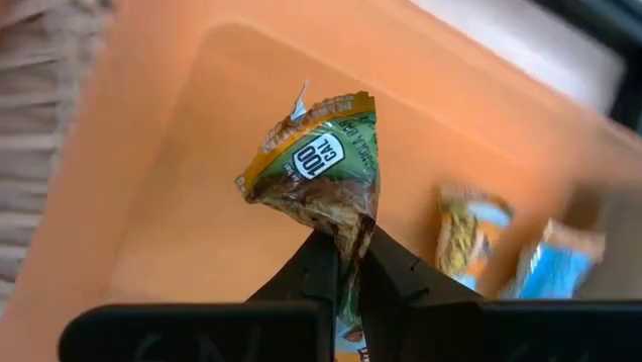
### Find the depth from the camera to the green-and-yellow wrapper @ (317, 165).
Around 8.5 cm.

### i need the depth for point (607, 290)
Point (607, 290) sits about 18.4 cm away.

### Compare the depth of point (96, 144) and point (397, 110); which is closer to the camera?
The nearer one is point (96, 144).

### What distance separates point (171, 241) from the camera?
It's roughly 15.5 cm from the lens.

